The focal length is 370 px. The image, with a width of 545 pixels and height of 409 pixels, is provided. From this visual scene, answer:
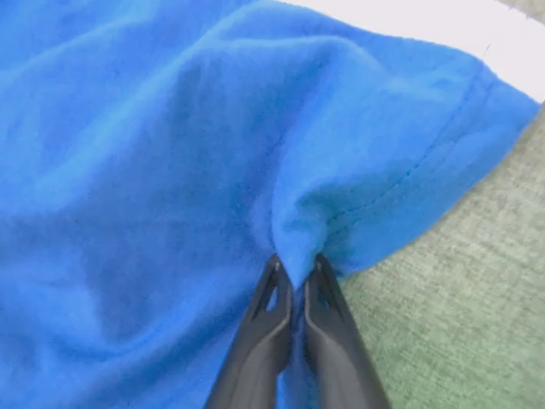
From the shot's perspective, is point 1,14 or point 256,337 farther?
point 1,14

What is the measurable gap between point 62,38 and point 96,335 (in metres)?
0.10

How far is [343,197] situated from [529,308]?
0.198 feet

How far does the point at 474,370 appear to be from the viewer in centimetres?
9.7

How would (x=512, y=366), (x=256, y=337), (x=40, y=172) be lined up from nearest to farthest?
(x=256, y=337), (x=512, y=366), (x=40, y=172)

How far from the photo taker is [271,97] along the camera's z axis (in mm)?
100

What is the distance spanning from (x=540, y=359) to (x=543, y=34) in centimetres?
9.0

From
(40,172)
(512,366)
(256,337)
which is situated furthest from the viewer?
(40,172)

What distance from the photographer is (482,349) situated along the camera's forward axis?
0.10 metres

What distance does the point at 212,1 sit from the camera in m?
0.11

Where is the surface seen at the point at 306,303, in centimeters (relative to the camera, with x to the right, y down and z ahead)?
(0.8, 2.2, 8.0)

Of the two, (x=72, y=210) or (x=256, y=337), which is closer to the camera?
(x=256, y=337)

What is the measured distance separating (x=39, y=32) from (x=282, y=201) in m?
0.11

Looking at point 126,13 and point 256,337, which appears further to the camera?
point 126,13

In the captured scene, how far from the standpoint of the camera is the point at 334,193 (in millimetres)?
92

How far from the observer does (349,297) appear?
0.347 feet

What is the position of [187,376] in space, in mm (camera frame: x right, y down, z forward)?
(-24, 50, 105)

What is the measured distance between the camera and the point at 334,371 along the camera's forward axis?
0.211ft

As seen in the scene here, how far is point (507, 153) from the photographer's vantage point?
0.319ft

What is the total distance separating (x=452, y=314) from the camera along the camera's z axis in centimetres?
9.9

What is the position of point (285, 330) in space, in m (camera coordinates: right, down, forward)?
(0.003, 0.026, 0.075)
